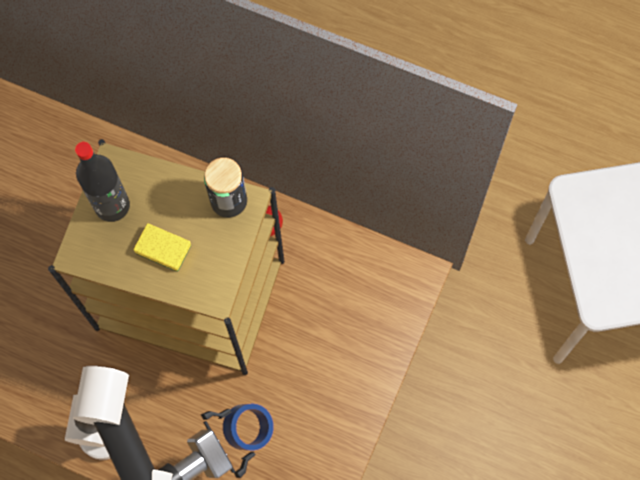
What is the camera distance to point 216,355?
9.402 ft

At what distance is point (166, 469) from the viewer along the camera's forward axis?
94.23 inches

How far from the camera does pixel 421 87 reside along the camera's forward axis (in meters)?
2.587

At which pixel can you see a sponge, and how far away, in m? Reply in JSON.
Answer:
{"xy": [162, 247], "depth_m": 2.422}

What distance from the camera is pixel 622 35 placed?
12.643ft

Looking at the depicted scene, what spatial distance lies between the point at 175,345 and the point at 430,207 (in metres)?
0.817

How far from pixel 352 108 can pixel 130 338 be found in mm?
784

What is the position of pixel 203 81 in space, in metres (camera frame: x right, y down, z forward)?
(-0.305, -0.415, 3.085)

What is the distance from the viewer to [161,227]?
246.4 centimetres

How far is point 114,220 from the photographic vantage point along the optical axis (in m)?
2.462

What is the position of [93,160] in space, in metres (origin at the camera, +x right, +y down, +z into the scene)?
(-0.429, -0.150, 2.228)

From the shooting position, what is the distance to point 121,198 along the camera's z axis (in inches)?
94.45

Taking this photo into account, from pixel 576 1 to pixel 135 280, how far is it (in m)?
2.105

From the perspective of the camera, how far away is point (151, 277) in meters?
2.429

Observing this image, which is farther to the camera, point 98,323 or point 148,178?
point 98,323

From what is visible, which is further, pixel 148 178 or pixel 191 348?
pixel 191 348

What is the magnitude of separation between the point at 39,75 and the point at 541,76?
1.588 m

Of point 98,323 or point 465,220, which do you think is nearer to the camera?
point 98,323
